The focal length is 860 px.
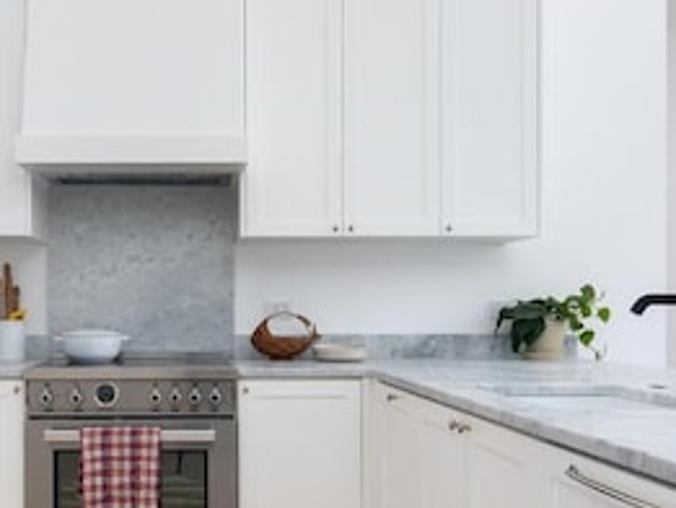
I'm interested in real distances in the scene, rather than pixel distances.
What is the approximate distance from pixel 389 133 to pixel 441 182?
0.27m

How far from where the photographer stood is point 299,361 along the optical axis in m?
3.34

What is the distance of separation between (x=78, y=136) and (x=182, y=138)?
38 centimetres

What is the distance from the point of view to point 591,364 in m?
3.43

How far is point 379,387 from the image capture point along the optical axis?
2.92m

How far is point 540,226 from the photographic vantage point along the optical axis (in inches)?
135

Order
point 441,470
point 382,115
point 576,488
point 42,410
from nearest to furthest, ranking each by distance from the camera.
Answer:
point 576,488
point 441,470
point 42,410
point 382,115

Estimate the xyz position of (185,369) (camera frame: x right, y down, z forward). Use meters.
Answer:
(-0.53, 0.40, 2.91)

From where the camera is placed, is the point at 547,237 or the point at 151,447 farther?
the point at 547,237

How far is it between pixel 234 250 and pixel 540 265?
1.29 m

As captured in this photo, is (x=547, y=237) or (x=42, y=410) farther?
(x=547, y=237)

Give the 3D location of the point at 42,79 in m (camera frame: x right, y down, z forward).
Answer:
(-1.08, -0.64, 3.07)

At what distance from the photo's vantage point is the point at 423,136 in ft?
11.0

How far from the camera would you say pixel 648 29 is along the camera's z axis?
155 inches

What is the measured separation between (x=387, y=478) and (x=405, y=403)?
353mm

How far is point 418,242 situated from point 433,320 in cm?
33

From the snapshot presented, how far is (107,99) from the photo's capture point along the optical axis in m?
3.10

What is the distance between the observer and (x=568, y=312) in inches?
141

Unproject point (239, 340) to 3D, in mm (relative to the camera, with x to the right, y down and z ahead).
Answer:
(-418, 364, 3554)

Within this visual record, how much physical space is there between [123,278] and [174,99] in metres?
0.81

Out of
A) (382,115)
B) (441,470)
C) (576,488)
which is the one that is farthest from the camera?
(382,115)

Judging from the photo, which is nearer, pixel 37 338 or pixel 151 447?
pixel 151 447

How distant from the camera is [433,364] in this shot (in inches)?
127
